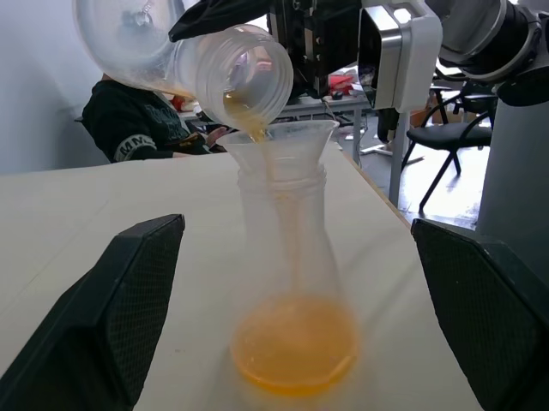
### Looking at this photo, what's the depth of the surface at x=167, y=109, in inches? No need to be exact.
around 42 inches

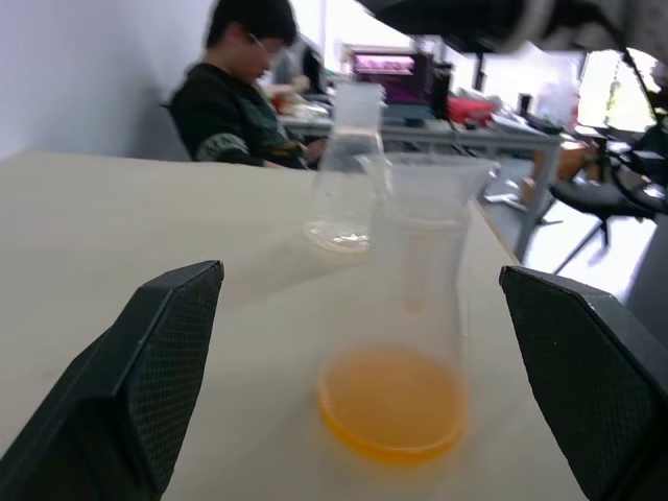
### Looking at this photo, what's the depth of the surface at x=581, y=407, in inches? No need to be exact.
around 3 inches

